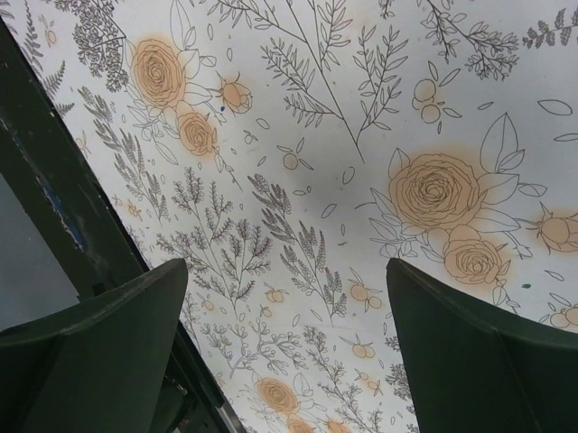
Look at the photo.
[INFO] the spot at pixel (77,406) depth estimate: 2.9 in
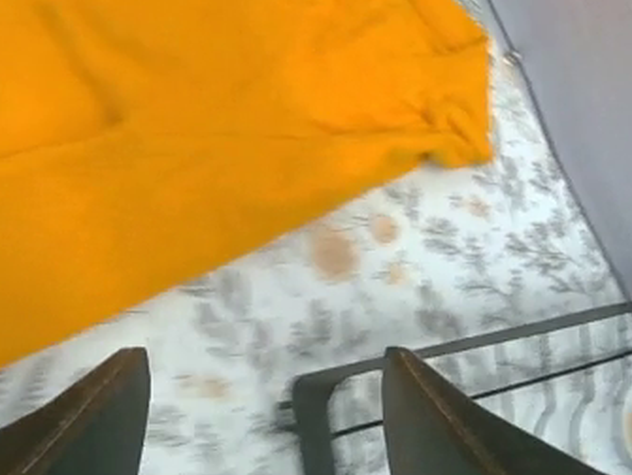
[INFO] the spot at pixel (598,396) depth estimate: 19.2 in
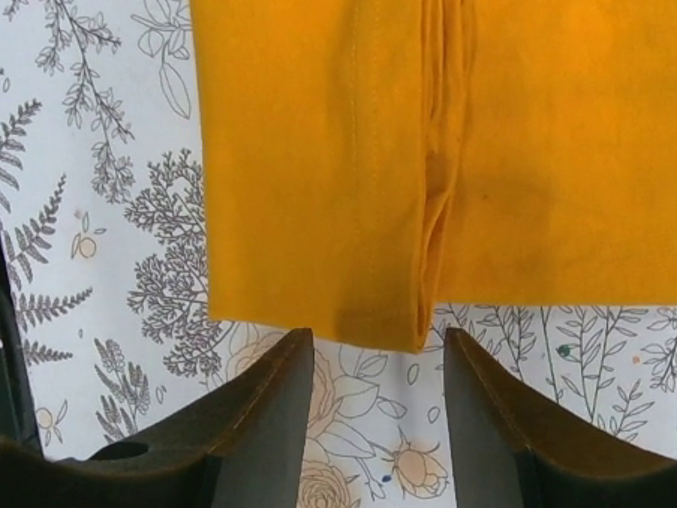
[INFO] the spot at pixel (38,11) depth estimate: 8.8 in
